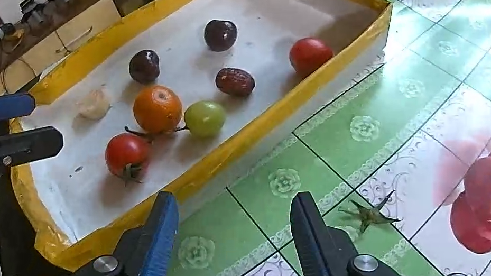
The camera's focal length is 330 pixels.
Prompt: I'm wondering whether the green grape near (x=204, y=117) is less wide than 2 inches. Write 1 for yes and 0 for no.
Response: 1

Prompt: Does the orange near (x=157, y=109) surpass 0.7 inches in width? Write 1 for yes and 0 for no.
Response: 1

